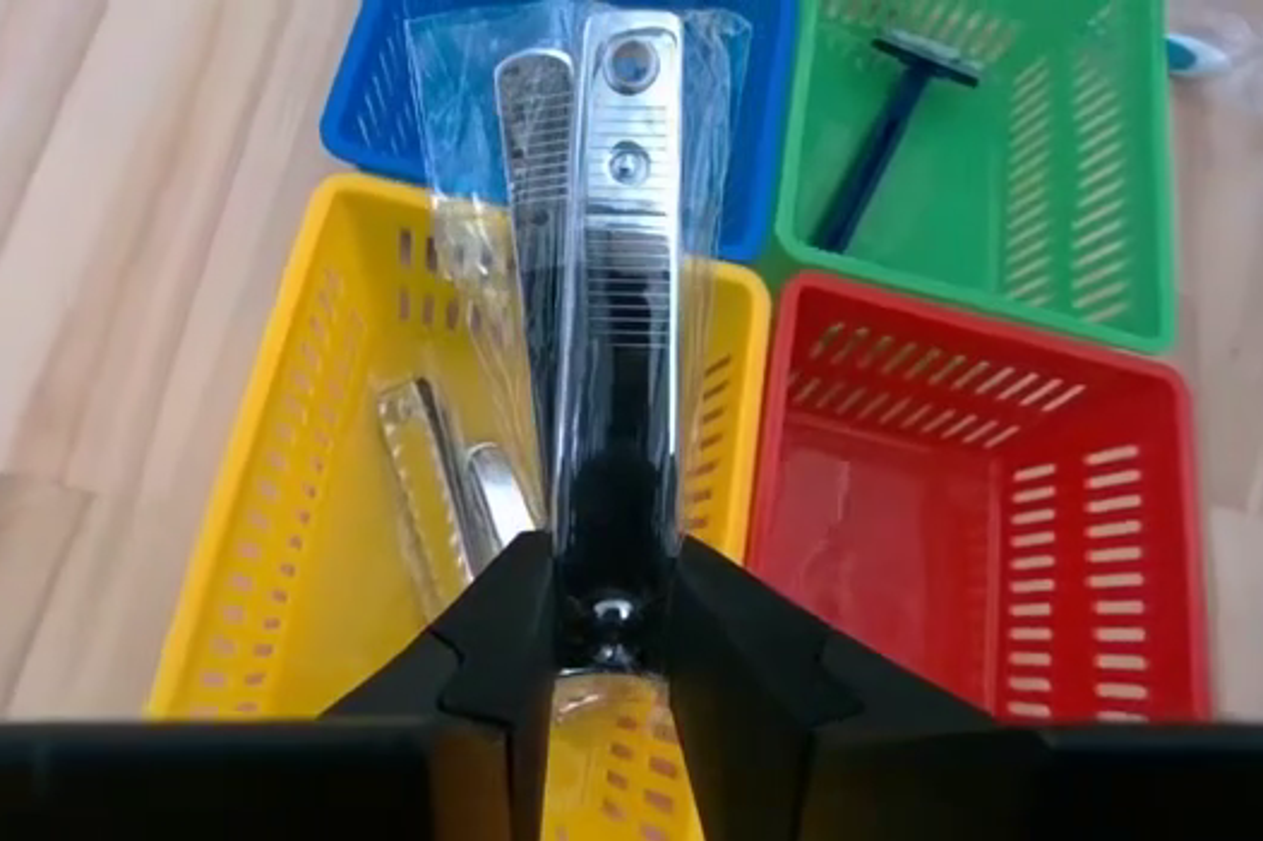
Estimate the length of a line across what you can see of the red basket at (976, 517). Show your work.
Physical span ≈ 11.2 cm
Opposite edges: (758, 455), (1199, 571)
Apparent span = sqrt((1199 - 758)^2 + (571 - 455)^2) = 456 px
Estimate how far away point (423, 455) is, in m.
0.220
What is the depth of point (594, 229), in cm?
9.1
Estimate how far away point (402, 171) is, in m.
0.184
